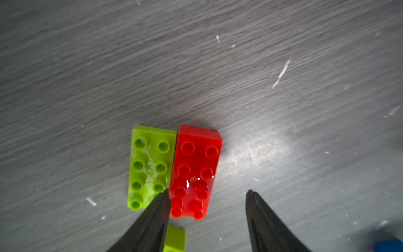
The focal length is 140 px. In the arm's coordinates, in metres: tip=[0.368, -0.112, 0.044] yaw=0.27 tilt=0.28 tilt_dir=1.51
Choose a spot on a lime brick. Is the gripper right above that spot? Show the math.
Lime brick: at (150, 165)
Spot straight below the gripper: (204, 194)
Offset right in the image ≈ -0.039 m
Offset up in the image ≈ 0.018 m
Image right, in the arm's axes = (cos(yaw), sin(yaw)) = (cos(0.27), sin(0.27)) = (0.964, 0.267)
Image up, in the arm's axes = (-sin(yaw), cos(yaw)) = (-0.267, 0.964)
Move = offset right * image right + offset up * image up = -0.039 * (0.964, 0.267) + 0.018 * (-0.267, 0.964) = (-0.042, 0.007) m
Target = tip + move = (0.368, -0.112) + (-0.042, 0.007) = (0.326, -0.105) m
Length of the move = sqrt((-0.042)^2 + 0.007^2) = 0.043 m
Lined up (within 0.02 m)? 0.043 >= 0.02, so no
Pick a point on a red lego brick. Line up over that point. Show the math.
Red lego brick: at (196, 170)
Spot straight below the gripper: (204, 194)
Offset right in the image ≈ -0.005 m
Offset up in the image ≈ 0.018 m
Image right, in the arm's axes = (cos(yaw), sin(yaw)) = (cos(0.27), sin(0.27)) = (0.964, 0.267)
Image up, in the arm's axes = (-sin(yaw), cos(yaw)) = (-0.267, 0.964)
Move = offset right * image right + offset up * image up = -0.005 * (0.964, 0.267) + 0.018 * (-0.267, 0.964) = (-0.010, 0.016) m
Target = tip + move = (0.368, -0.112) + (-0.010, 0.016) = (0.358, -0.096) m
Length of the move = sqrt((-0.010)^2 + 0.016^2) = 0.019 m
Lined up already (within 0.02 m)? 0.019 < 0.02, so yes
